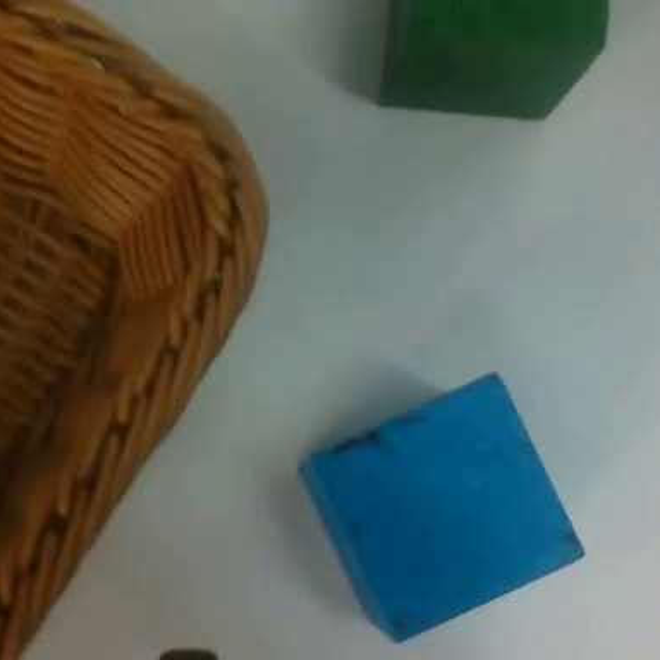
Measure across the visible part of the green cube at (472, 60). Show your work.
Real size ≈ 5.5 cm
Edge pixels: (384, 60), (593, 60)
Apparent size = 593 - 384 = 209 px
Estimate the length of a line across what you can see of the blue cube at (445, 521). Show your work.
Real size ≈ 4.8 cm
Edge pixels: (397, 417), (484, 604)
Apparent size = sqrt((484 - 397)^2 + (604 - 417)^2) = 206 px
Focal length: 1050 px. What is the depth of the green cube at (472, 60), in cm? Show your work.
Depth = focal length * real size / apparent size = 1050 * 5.5 / 209 = 27.6 cm
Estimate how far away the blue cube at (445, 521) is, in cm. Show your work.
Depth = focal length * real size / apparent size = 1050 * 4.8 / 206 = 24.5 cm
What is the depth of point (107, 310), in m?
0.287
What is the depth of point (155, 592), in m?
0.294
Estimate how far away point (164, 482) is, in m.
0.297
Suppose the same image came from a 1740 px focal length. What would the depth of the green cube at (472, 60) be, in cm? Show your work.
Depth = focal length * real size / apparent size = 1740 * 5.5 / 209 = 45.8 cm
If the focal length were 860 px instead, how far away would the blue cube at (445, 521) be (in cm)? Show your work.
Depth = focal length * real size / apparent size = 860 * 4.8 / 206 = 20.0 cm
